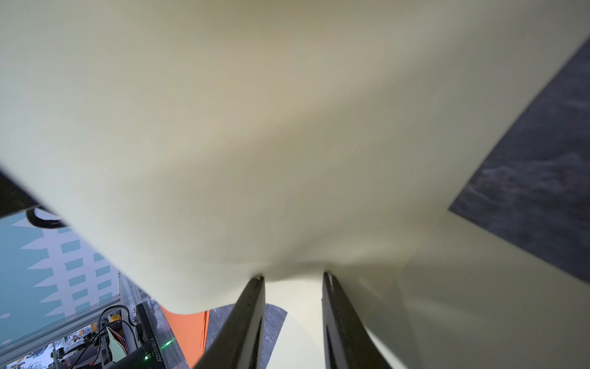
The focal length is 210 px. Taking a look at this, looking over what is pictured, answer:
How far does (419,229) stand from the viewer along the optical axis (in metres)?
0.07

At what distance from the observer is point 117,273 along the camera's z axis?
61.1 cm

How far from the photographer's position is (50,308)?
0.53 m

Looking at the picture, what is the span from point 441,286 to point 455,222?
0.02m

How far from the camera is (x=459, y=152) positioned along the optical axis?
0.06 metres

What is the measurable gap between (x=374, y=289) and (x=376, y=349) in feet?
0.08

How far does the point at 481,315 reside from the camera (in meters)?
0.06

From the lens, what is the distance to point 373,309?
86 millimetres

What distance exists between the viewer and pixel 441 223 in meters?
0.07

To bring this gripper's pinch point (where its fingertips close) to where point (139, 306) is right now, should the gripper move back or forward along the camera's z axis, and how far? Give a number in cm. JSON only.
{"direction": "forward", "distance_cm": 33.1}

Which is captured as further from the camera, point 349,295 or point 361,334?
point 349,295

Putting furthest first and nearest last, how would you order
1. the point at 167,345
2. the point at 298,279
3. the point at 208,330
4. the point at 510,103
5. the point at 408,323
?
the point at 167,345 > the point at 208,330 > the point at 298,279 > the point at 408,323 > the point at 510,103

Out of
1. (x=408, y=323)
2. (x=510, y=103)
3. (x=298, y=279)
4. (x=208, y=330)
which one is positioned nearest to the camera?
(x=510, y=103)

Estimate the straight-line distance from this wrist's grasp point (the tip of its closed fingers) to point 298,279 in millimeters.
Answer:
16

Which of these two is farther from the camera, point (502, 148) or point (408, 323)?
point (408, 323)

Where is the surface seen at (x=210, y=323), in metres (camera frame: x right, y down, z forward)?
(-0.077, 0.131, 0.201)

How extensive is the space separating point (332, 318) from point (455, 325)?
40 mm

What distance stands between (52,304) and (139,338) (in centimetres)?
32.6

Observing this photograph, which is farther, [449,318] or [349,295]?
[349,295]

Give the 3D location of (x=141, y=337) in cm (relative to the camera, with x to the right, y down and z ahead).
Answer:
(-29.7, 29.5, 41.1)

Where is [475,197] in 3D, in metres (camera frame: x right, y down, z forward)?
(0.054, 0.005, 0.060)

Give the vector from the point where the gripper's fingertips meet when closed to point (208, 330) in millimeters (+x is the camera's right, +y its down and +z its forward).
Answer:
(-82, 91, 111)

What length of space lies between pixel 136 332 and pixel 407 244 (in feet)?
1.84

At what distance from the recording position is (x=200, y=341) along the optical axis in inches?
8.88

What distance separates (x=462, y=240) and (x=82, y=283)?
2.685ft

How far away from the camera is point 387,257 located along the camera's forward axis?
0.08 meters

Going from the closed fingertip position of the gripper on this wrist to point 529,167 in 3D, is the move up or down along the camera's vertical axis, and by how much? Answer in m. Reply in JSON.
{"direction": "up", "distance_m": 0.053}
